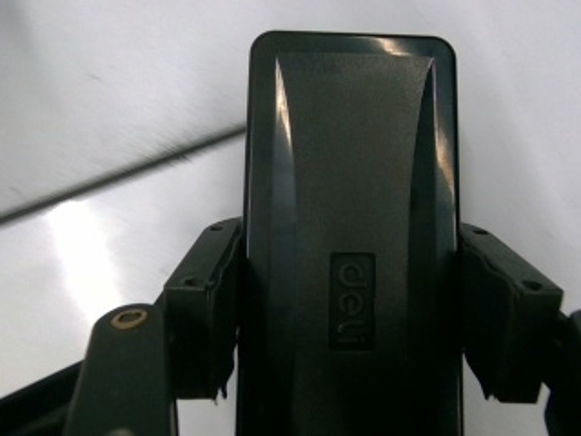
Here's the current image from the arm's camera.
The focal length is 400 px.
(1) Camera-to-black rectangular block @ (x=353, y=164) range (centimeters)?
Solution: 7.9
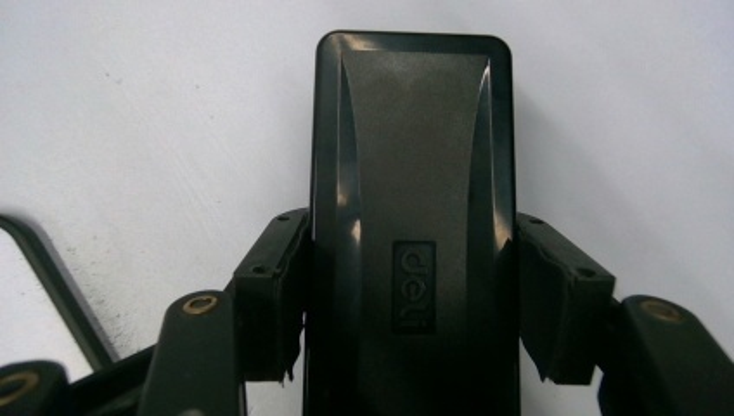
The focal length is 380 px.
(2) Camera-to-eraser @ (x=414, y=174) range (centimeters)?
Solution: 8.0
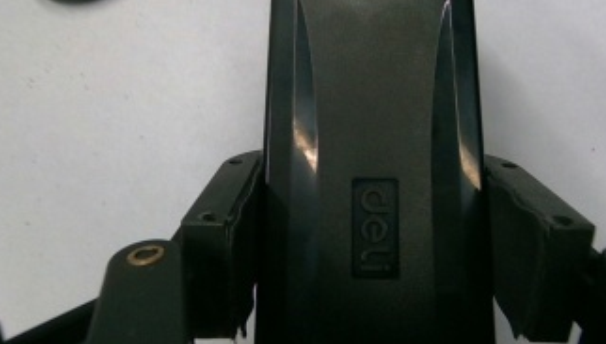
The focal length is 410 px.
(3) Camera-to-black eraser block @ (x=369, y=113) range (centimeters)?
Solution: 7.9
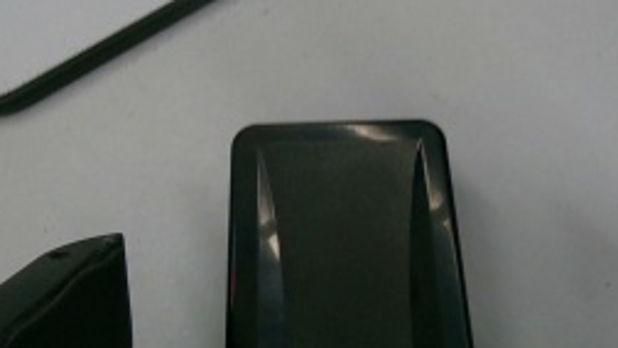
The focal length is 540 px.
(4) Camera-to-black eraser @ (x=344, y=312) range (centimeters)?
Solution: 10.5
